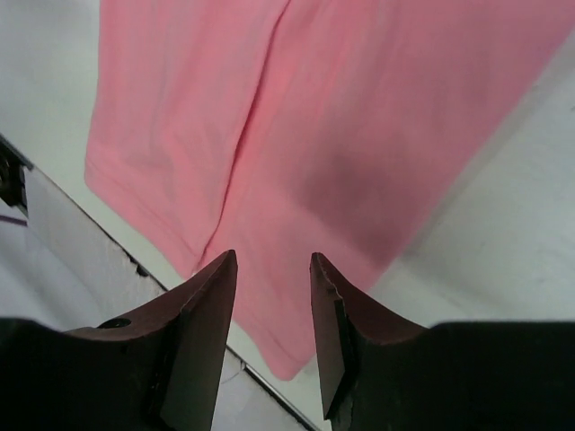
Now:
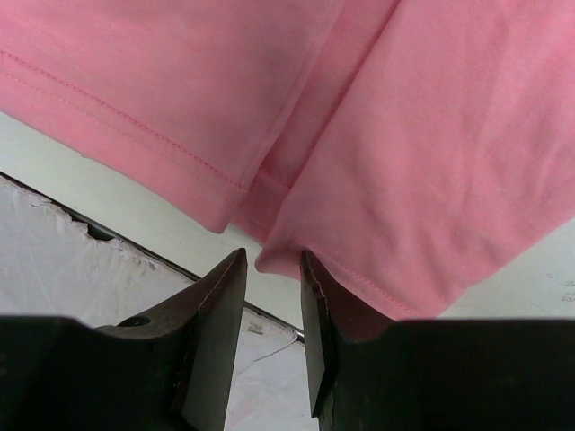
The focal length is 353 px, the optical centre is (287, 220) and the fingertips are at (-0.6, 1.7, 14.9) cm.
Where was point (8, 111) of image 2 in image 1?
[106, 202]
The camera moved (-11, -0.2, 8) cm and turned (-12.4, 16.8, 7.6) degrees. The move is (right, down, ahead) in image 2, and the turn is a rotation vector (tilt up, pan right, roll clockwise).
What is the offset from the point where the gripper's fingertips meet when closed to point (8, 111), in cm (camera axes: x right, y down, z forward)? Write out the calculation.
In image 1: (106, 202)
Lens distortion: small
Corrected for the turn = (106, 202) rotated by (12.4, -16.8, -7.6) degrees = (-70, 148)
Disparity in x = -70 - 8 = -78 px
Pixels from centre = -70 - 287 = -357 px
Depth = (focal length * move right - pixels from centre * move ahead) / disparity = (353 * (-11) - (-357) * 8) / (-78) = (-3883 - (-2856)) / (-78) = -1027 / (-78) = 13.2 cm
Right of the camera: about -10.6 cm
Down from the camera: about -4.1 cm
From the fingertips = (right, down, depth) - fingertips = (-10.6, -4.1, 13.2) - (-0.6, 1.7, 14.9) = (-10.0, -5.8, -1.7) cm
Between the fingers? no
